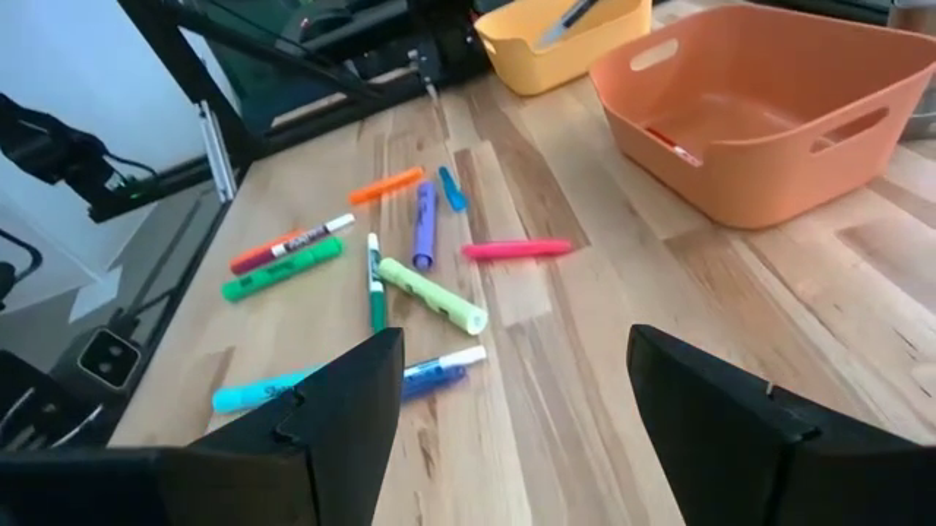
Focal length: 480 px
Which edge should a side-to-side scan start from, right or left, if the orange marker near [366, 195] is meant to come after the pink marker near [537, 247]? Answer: right
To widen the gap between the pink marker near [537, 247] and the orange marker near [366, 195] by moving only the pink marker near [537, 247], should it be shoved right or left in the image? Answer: right
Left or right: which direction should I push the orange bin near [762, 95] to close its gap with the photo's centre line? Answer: left
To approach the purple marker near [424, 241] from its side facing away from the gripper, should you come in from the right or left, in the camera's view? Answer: left
